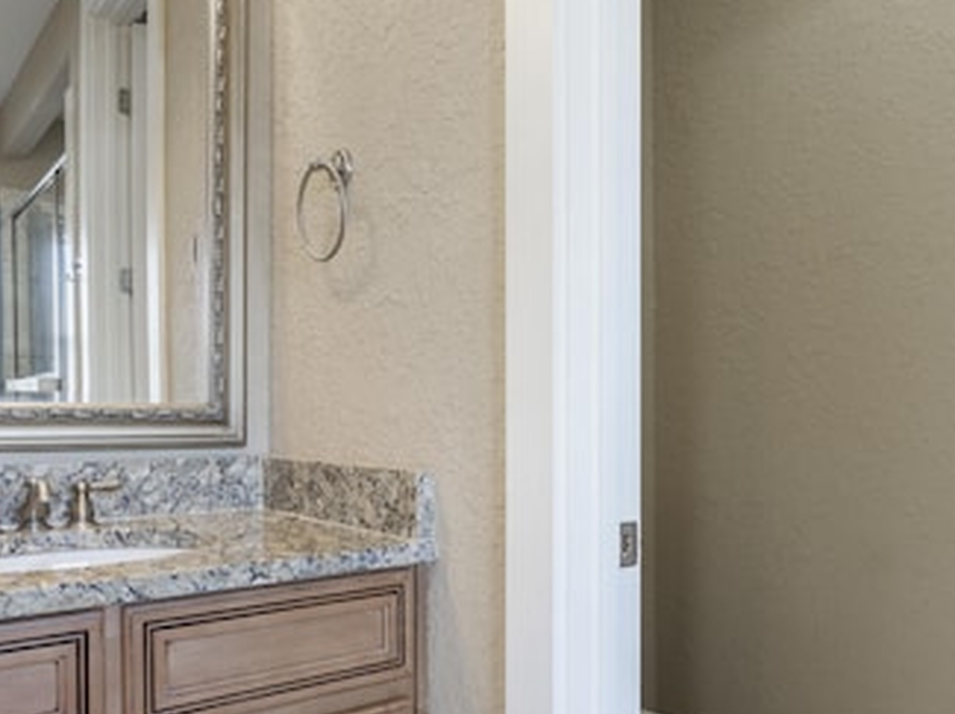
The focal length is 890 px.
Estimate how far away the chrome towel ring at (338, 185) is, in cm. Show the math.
Edges: (333, 151), (322, 264)
Physical span ≈ 20.0 cm
Span in the image = √((333 - 322)² + (264 - 151)²) = 114 px
Distance = focal length · physical span / span in the image = 890 · 20.0 / 114 = 156.1 cm
